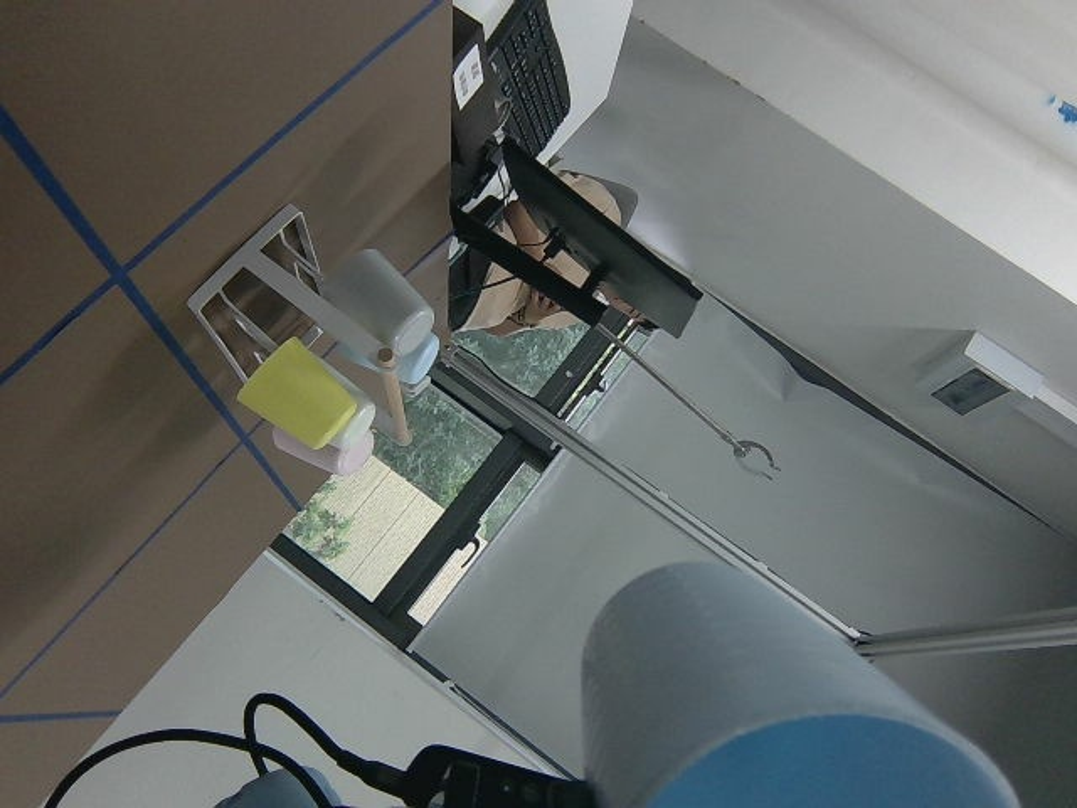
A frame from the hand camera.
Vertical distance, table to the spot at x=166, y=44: 0.0 centimeters
